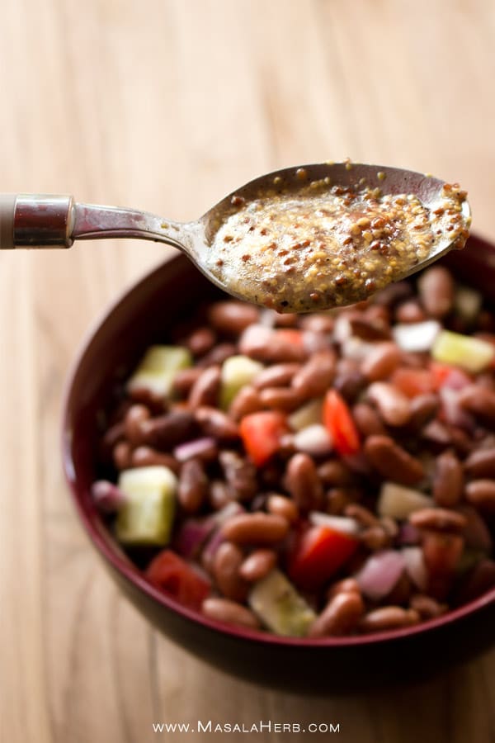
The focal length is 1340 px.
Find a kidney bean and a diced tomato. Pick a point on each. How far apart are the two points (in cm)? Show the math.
Kidney bean: at (256, 528), depth ≈ 31.8 cm
Diced tomato: at (319, 556), depth ≈ 32.1 cm
Difference across the image ≈ 1.7 cm
Depth difference = 32.1 − 31.8 = 0.3 cm
Distance = √(difference across the image² + depth difference²) = √(1.7² + 0.3²) = 1.7 cm
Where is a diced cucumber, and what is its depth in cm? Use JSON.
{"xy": [147, 506], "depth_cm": 33.1}
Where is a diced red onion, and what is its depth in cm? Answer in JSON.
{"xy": [380, 574], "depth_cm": 32.0}
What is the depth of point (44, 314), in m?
0.392
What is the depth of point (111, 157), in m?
0.427
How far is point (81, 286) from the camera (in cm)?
39.7
